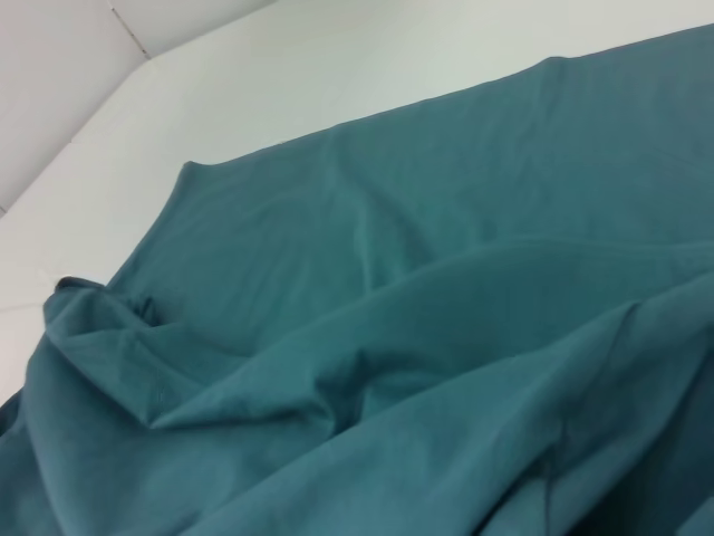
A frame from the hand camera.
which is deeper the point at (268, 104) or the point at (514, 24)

point at (268, 104)

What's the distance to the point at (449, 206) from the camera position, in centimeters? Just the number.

43.8

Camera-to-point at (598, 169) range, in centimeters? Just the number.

39.2

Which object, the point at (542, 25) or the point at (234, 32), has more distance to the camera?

point at (234, 32)

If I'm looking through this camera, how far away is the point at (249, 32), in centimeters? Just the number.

97.7

